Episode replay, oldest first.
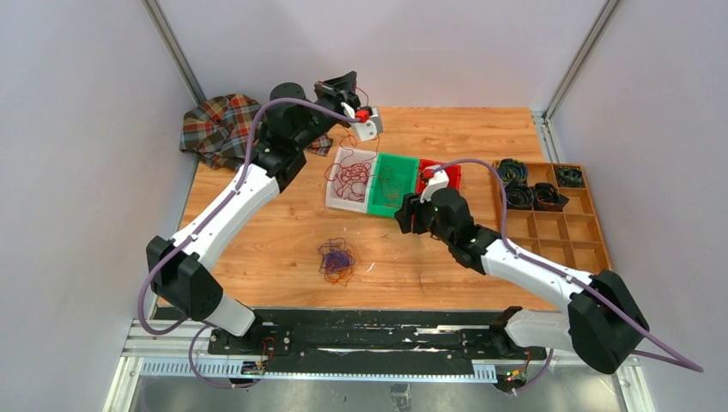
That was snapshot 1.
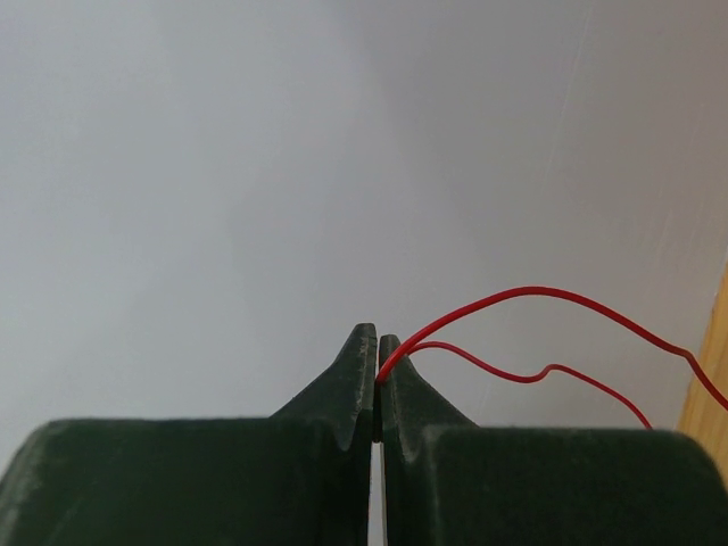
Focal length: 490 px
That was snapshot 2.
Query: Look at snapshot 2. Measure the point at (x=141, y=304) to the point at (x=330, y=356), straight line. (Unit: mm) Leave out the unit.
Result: 188
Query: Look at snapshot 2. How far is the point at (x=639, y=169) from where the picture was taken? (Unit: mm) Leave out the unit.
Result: 510
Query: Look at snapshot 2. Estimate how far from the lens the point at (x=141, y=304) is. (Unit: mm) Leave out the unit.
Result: 472
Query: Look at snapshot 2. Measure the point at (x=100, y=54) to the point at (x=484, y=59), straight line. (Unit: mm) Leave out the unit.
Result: 357
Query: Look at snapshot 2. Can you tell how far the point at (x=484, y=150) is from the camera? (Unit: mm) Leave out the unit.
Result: 492
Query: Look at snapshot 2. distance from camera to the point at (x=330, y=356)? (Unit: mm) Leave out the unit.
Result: 499
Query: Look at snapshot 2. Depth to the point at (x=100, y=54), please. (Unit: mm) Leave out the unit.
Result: 446
